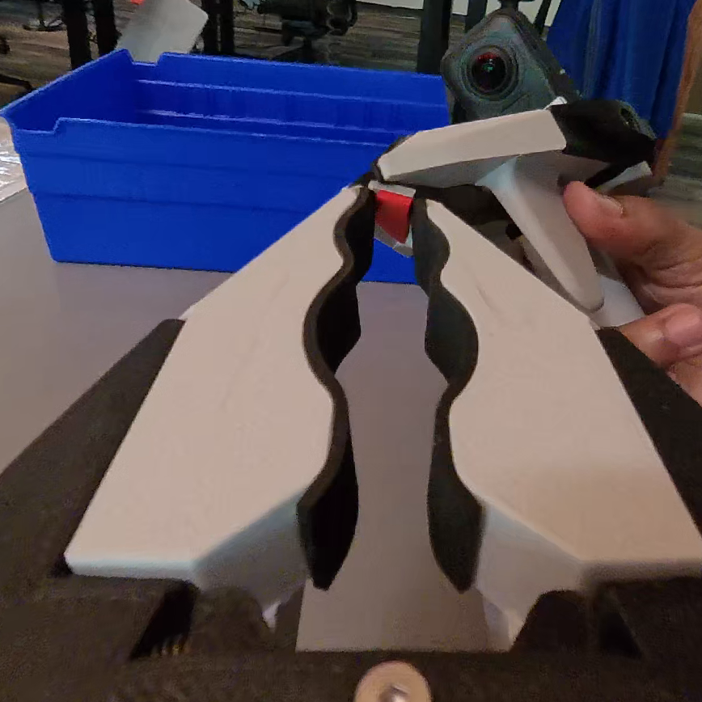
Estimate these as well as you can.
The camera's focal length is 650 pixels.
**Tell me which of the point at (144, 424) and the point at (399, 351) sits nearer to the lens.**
point at (144, 424)

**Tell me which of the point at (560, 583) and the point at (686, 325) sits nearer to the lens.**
point at (560, 583)

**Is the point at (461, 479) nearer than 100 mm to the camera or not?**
Yes

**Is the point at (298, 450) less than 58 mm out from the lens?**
No

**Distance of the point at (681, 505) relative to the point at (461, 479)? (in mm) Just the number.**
23

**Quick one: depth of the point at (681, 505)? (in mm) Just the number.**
70

